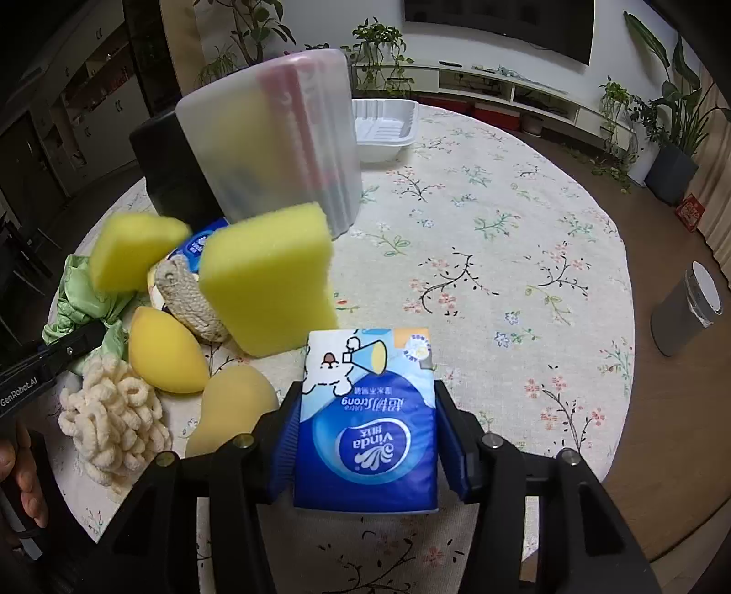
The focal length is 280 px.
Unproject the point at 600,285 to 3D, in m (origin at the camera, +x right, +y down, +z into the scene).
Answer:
(0.173, -0.024, 0.153)

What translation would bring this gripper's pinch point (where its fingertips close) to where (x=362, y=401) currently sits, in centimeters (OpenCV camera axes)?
(-0.2, -0.6, -3.0)

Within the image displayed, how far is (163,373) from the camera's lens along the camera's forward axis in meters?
0.110

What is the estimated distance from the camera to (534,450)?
0.105 m

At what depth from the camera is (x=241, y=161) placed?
0.136 metres

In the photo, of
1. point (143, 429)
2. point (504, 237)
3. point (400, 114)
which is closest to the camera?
point (143, 429)

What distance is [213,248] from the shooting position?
98 millimetres

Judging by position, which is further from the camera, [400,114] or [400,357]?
[400,114]

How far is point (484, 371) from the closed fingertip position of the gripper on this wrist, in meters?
0.059

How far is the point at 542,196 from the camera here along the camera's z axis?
214mm

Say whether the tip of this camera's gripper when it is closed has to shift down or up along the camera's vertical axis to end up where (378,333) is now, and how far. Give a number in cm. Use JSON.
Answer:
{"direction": "up", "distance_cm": 3.0}

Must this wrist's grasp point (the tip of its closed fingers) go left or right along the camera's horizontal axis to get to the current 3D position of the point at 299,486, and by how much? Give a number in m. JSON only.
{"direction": "left", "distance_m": 0.025}

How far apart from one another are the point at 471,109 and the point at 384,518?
215.0cm

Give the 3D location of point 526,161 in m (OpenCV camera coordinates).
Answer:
(0.190, -0.185, 0.256)

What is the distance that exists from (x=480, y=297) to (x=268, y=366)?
12.4cm

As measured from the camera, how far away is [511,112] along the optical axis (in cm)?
133.3

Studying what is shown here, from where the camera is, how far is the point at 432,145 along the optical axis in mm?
274

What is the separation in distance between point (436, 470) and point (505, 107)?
213.0 centimetres

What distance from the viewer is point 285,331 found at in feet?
0.426

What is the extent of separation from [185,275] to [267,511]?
12.2cm

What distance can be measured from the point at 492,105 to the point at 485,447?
6.895ft

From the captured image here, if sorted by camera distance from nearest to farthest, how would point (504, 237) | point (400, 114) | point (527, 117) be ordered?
point (504, 237)
point (400, 114)
point (527, 117)

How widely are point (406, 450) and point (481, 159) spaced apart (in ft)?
0.966

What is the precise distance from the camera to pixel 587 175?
3.741ft

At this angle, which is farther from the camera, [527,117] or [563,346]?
[527,117]

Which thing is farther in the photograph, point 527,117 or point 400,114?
point 527,117

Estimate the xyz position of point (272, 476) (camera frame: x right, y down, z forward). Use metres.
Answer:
(-0.027, 0.045, 0.067)
